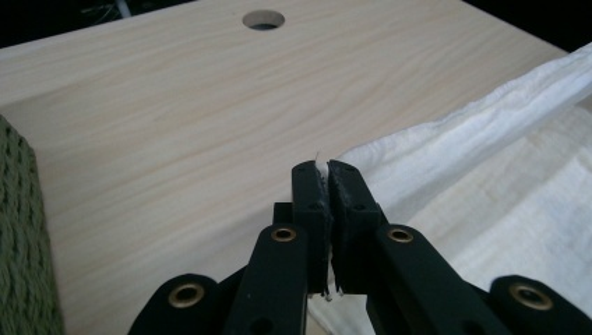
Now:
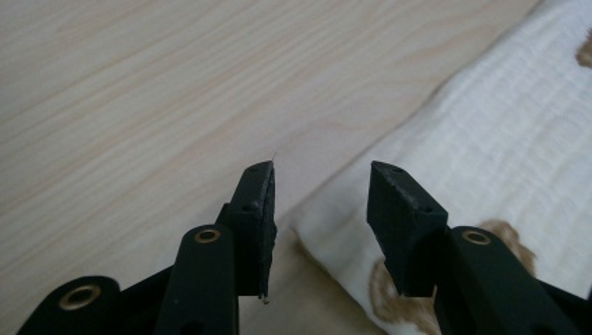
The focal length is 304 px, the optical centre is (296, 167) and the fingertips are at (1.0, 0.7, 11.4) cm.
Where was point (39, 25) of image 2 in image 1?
[142, 113]
